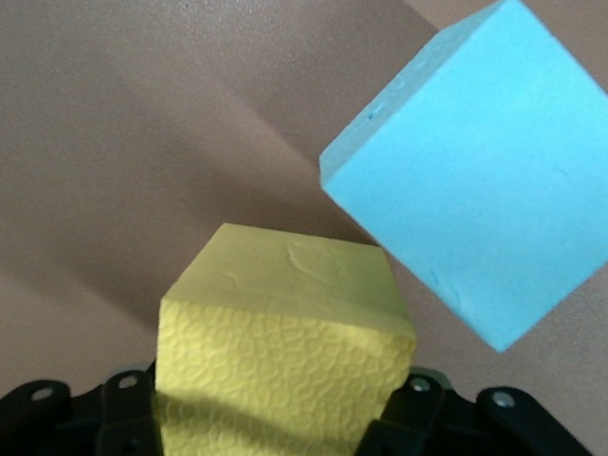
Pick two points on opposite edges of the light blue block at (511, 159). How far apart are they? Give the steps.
True size ≈ 5.5 cm
Edges: (401, 262), (595, 82)
Apparent size = √((595 - 401)² + (262 - 82)²) = 265 px
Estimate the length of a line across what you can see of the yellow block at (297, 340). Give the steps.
True size ≈ 5.9 cm
Edges: (159, 340), (414, 340)
Apparent size = 414 - 159 = 255 px
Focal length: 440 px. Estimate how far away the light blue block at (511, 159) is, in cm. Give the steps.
Distance from the camera = focal length · true size / apparent size = 440 · 5.5 / 265 = 9.1 cm
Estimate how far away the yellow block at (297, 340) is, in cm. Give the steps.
Distance from the camera = focal length · true size / apparent size = 440 · 5.9 / 255 = 10.2 cm
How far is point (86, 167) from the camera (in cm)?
15.9
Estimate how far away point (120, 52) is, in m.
0.151
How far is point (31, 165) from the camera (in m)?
0.159
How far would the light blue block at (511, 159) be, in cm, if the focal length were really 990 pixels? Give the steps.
Distance from the camera = focal length · true size / apparent size = 990 · 5.5 / 265 = 20.5 cm
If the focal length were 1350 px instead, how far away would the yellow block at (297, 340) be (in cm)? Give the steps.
Distance from the camera = focal length · true size / apparent size = 1350 · 5.9 / 255 = 31.2 cm
